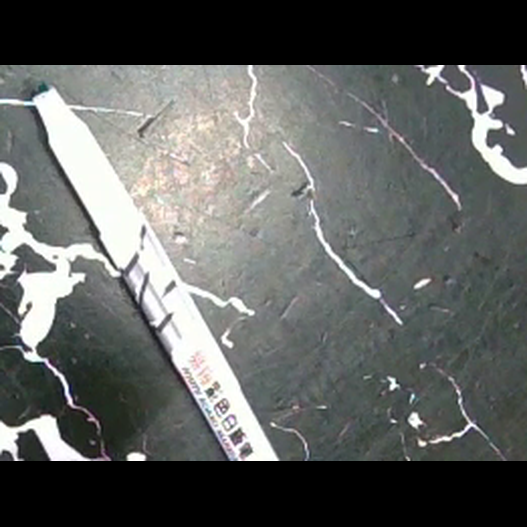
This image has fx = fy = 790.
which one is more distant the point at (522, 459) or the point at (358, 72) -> The point at (522, 459)
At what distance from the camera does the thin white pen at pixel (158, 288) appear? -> 16.4 centimeters
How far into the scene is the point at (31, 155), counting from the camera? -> 15.5 centimeters
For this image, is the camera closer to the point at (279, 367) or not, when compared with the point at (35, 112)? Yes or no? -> No
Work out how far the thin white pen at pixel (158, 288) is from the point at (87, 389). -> 2.9 centimeters
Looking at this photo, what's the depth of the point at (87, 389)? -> 17.1 centimeters
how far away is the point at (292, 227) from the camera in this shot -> 18.0 centimeters
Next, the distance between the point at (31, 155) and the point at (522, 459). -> 15.4 centimeters
